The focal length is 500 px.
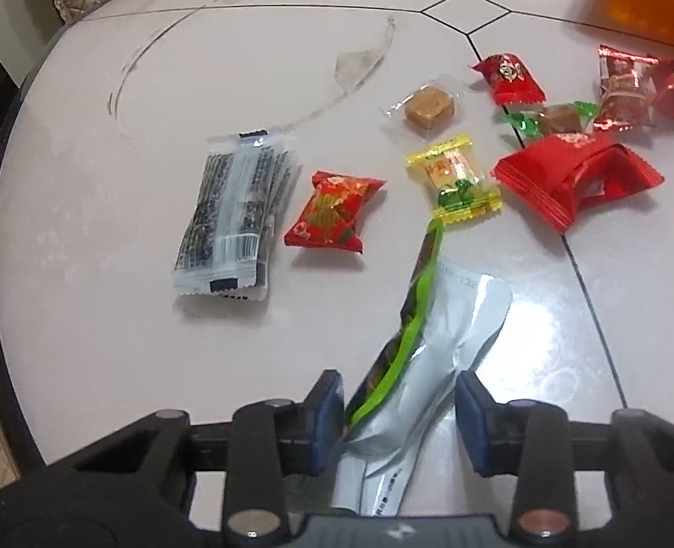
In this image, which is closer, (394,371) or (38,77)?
(394,371)

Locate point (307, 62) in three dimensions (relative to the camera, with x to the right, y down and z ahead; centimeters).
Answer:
(-2.1, -13.5, 29.9)

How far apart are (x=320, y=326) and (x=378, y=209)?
6.2 cm

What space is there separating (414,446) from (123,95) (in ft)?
1.045

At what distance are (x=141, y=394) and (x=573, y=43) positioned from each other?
0.314m

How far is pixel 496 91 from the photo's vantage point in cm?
23.1

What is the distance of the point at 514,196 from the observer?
215 millimetres

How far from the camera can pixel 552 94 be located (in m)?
0.243

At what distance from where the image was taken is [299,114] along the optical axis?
0.898 feet

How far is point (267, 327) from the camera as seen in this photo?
0.690ft

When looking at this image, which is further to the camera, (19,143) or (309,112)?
(19,143)

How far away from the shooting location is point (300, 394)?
19.3 cm

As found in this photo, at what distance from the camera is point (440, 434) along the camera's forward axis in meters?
0.172

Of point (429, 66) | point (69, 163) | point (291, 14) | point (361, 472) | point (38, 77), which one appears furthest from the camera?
point (38, 77)

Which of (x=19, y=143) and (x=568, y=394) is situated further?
(x=19, y=143)

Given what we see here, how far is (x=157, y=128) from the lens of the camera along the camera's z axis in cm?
30.0

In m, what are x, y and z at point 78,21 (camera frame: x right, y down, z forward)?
(-0.303, -0.278, 0.454)

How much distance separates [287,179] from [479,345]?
5.03 inches

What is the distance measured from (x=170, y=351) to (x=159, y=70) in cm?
23.3

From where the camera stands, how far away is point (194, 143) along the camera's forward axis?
28.2 cm

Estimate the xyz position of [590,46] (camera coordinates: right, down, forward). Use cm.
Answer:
(15.6, -14.4, 25.8)

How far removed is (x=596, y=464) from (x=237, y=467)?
7.2 cm

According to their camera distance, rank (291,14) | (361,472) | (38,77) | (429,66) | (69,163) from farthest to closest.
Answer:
(38,77), (291,14), (69,163), (429,66), (361,472)
